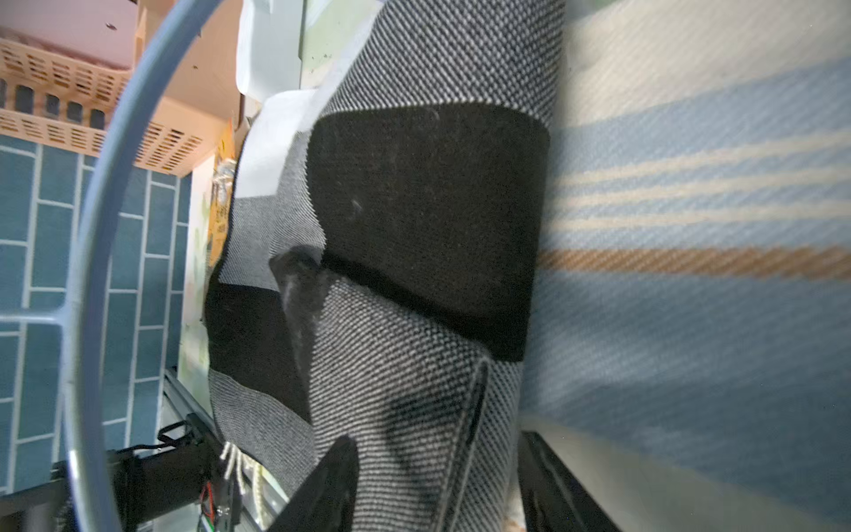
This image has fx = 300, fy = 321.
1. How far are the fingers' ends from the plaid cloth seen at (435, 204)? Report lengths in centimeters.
roughly 7.8 centimeters
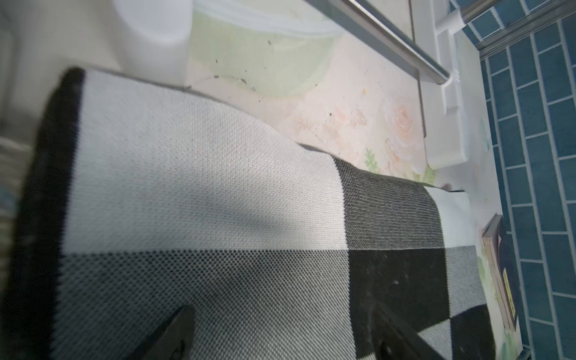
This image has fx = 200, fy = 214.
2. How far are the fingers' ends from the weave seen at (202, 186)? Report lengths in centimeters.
roughly 6.9 centimeters
